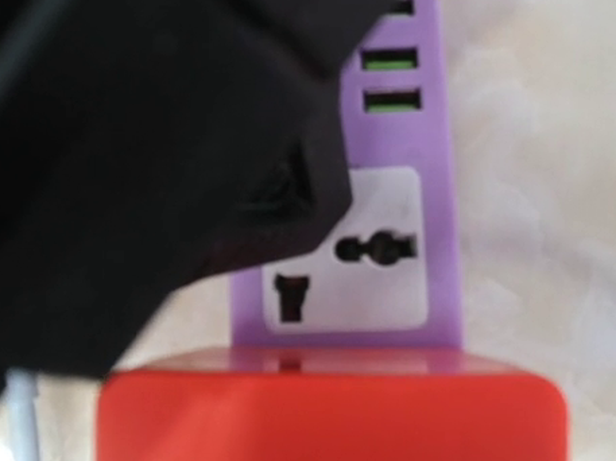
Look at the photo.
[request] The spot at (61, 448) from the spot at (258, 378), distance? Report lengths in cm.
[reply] 12.6 cm
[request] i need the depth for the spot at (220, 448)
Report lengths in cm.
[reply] 7.6 cm
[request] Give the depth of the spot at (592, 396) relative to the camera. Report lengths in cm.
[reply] 18.4 cm
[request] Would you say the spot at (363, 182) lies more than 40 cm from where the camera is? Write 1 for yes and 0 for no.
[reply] 0
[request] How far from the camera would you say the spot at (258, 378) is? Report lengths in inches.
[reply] 3.0 in
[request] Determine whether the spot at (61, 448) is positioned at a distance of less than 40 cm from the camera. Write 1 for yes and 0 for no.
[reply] 1
